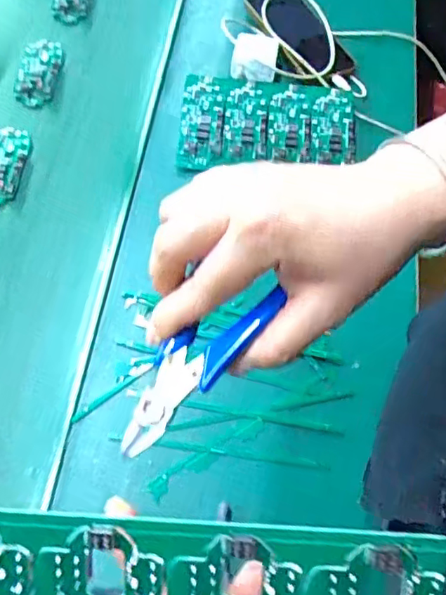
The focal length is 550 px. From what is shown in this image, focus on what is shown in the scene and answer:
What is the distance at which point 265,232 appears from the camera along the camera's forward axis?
22.2 centimetres

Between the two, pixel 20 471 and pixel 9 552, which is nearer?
pixel 9 552

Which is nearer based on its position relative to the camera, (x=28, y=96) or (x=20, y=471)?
(x=20, y=471)

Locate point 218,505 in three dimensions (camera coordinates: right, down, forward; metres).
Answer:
(-0.004, 0.170, 0.454)

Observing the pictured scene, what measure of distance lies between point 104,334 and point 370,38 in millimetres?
495

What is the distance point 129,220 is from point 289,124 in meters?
0.209

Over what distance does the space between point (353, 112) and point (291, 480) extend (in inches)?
15.74

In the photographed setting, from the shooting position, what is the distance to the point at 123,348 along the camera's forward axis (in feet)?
1.648

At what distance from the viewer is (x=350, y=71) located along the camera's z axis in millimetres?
652

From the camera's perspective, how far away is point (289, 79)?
61.5 cm

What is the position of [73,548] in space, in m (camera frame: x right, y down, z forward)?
(-0.053, 0.088, 0.197)

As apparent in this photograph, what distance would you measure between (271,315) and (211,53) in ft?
1.579

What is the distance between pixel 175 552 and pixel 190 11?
636 millimetres

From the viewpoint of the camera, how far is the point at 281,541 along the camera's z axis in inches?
7.44

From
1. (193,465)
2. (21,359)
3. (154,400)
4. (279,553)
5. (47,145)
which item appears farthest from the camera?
(47,145)

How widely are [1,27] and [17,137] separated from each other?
174 millimetres

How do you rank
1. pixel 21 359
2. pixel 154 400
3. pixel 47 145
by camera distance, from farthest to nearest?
pixel 47 145
pixel 21 359
pixel 154 400

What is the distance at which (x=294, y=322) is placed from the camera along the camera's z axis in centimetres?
24.2

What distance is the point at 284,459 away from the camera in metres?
0.475

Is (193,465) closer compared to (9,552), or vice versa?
(9,552)

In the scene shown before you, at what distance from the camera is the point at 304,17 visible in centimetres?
68.6

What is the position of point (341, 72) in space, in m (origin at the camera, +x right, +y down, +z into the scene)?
(0.140, -0.265, 0.643)

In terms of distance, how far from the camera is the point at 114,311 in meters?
0.516
